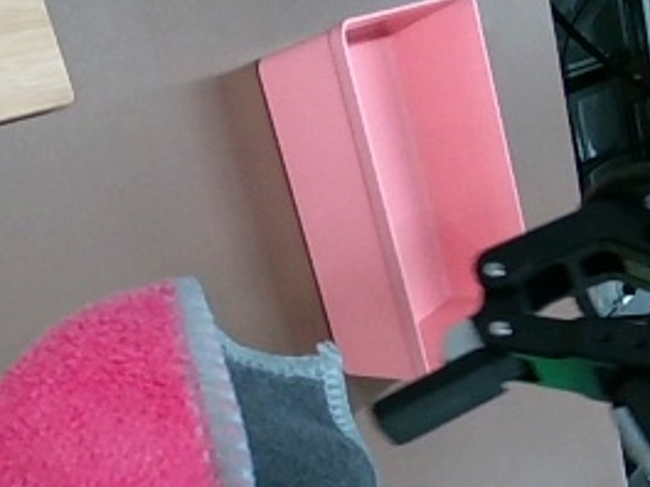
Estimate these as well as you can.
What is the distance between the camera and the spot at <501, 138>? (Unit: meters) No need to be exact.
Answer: That's 0.97 m.
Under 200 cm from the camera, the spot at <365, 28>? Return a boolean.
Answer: true
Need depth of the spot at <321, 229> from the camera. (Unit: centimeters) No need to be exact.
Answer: Around 85 cm.
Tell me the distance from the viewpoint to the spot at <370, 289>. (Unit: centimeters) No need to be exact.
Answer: 84 cm from the camera.
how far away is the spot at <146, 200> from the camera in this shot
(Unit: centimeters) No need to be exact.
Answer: Its depth is about 73 cm.
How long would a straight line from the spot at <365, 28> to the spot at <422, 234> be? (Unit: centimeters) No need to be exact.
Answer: ~23 cm
